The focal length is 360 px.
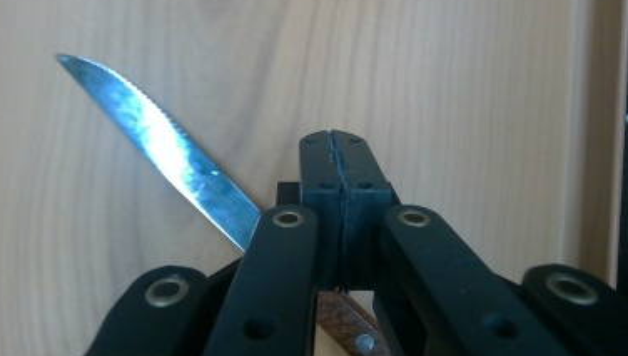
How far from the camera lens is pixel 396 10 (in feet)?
0.443

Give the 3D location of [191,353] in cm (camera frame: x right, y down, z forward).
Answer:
(-1.8, 2.6, 5.3)

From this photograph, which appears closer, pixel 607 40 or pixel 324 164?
pixel 324 164

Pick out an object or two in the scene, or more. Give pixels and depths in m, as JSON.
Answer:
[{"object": "serrated blade", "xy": [157, 132], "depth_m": 0.129}]

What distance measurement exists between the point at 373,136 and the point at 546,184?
0.219 feet

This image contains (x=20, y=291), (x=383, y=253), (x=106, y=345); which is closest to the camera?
(x=106, y=345)

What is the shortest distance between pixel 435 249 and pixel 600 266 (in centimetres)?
10.2

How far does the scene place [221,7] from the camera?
0.432 feet

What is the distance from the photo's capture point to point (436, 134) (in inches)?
5.28

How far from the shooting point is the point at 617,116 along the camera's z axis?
0.127 m

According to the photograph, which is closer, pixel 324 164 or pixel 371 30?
pixel 324 164

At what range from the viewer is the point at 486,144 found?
13.5 cm

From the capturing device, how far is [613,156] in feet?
0.421

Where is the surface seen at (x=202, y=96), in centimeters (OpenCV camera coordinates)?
(-4.0, -3.0, 13.1)

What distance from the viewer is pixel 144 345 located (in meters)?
0.049

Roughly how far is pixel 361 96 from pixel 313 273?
0.087 m

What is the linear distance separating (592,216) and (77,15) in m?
0.200

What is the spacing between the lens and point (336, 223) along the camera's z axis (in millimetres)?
82
